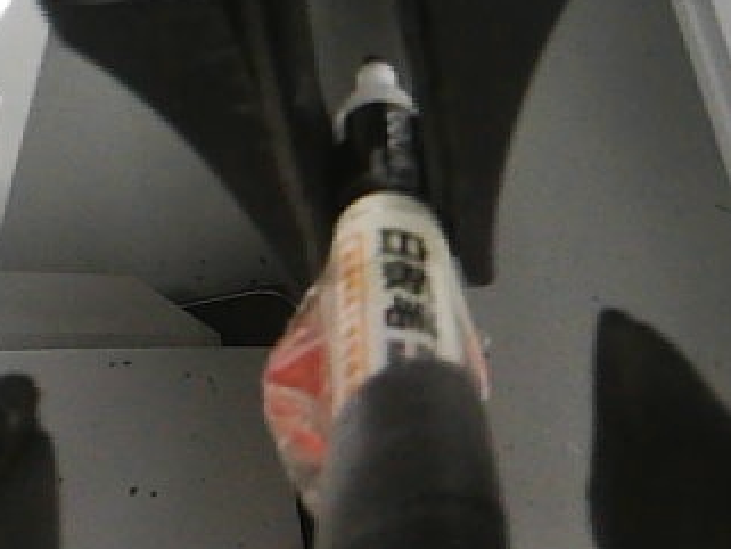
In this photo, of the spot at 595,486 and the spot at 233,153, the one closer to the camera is the spot at 595,486.
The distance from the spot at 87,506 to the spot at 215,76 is five hundred forty-five millimetres.
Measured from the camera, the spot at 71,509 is six hundred twenty-six millimetres away.
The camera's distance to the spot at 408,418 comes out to one hundred twenty-three millimetres.
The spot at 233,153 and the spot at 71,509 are five hundred nineteen millimetres apart.
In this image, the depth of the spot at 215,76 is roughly one hundred thirty-four millimetres.
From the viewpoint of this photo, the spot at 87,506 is six hundred thirty-nine millimetres away.
